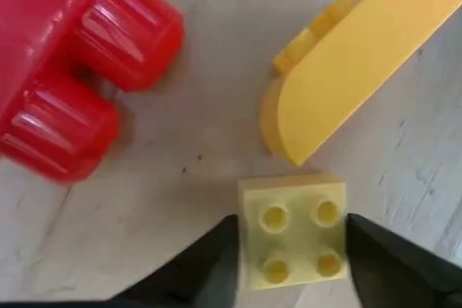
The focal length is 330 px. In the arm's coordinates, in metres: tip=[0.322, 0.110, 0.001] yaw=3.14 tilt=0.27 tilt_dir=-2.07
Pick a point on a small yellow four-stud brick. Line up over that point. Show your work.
Small yellow four-stud brick: at (290, 240)
Spot straight below the gripper: (301, 233)
Gap right in the picture ≈ -0.005 m
Gap up in the picture ≈ 0.000 m
Picture right, in the arm's axes = (cos(yaw), sin(yaw)) = (cos(3.14), sin(3.14)) = (-1.000, 0.002)
Picture up, in the arm's axes = (-sin(yaw), cos(yaw)) = (-0.002, -1.000)
Move = gap right * picture right + gap up * picture up = -0.005 * (-1.000, 0.002) + 0.000 * (-0.002, -1.000) = (0.005, 0.000) m
Target = tip + move = (0.322, 0.110) + (0.005, 0.000) = (0.327, 0.110) m
Distance to move = sqrt(0.005^2 + 0.000^2) = 0.005 m
Lined up to begin with (within 0.02 m)? 0.005 < 0.02, so yes
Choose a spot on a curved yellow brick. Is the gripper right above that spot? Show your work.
Curved yellow brick: at (351, 68)
Spot straight below the gripper: (301, 233)
Gap right in the picture ≈ 0.007 m
Gap up in the picture ≈ 0.049 m
Picture right, in the arm's axes = (cos(yaw), sin(yaw)) = (cos(3.14), sin(3.14)) = (-1.000, 0.002)
Picture up, in the arm's axes = (-sin(yaw), cos(yaw)) = (-0.002, -1.000)
Move = gap right * picture right + gap up * picture up = 0.007 * (-1.000, 0.002) + 0.049 * (-0.002, -1.000) = (-0.007, -0.049) m
Target = tip + move = (0.322, 0.110) + (-0.007, -0.049) = (0.315, 0.061) m
Distance to move = sqrt((-0.007)^2 + (-0.049)^2) = 0.049 m
Lined up (within 0.02 m)? 0.049 >= 0.02, so no
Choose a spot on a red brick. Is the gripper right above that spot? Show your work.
Red brick: at (47, 88)
Spot straight below the gripper: (301, 233)
Gap right in the picture ≈ -0.066 m
Gap up in the picture ≈ 0.043 m
Picture right, in the arm's axes = (cos(yaw), sin(yaw)) = (cos(3.14), sin(3.14)) = (-1.000, 0.002)
Picture up, in the arm's axes = (-sin(yaw), cos(yaw)) = (-0.002, -1.000)
Move = gap right * picture right + gap up * picture up = -0.066 * (-1.000, 0.002) + 0.043 * (-0.002, -1.000) = (0.066, -0.043) m
Target = tip + move = (0.322, 0.110) + (0.066, -0.043) = (0.388, 0.067) m
Distance to move = sqrt(0.066^2 + (-0.043)^2) = 0.079 m
Lined up (within 0.02 m)? 0.079 >= 0.02, so no
